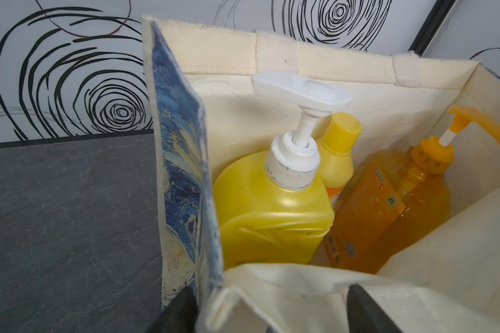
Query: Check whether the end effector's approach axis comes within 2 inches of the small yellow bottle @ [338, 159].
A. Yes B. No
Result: B.
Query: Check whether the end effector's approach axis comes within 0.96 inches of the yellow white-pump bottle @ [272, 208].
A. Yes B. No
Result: A.
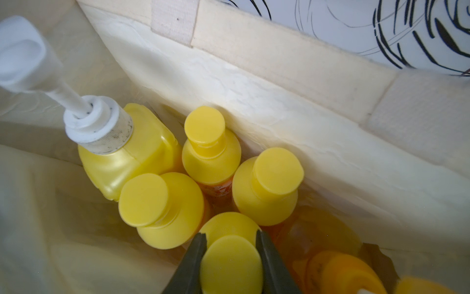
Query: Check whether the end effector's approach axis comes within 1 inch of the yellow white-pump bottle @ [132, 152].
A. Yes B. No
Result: B.
